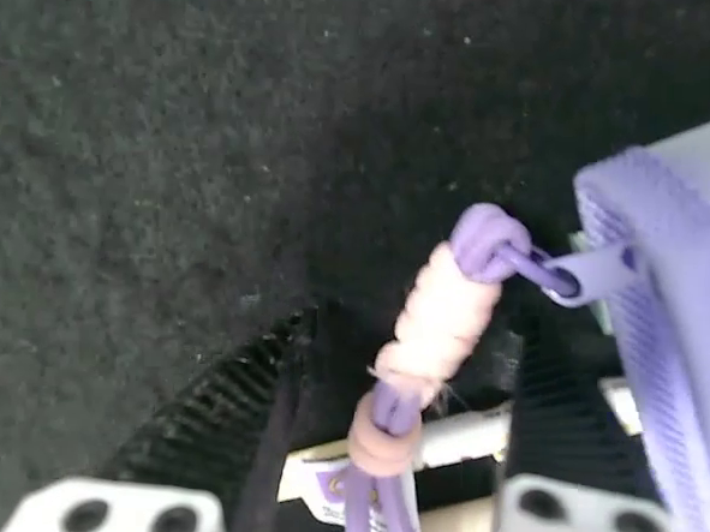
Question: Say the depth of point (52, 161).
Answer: 122 mm

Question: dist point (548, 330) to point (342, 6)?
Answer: 80 mm

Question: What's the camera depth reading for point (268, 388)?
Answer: 105 mm

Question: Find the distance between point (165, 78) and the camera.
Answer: 111 mm

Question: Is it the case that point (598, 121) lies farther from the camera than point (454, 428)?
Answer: no

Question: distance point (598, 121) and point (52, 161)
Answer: 117 mm

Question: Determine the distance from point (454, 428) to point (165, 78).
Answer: 103 mm

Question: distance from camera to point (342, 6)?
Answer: 102 mm

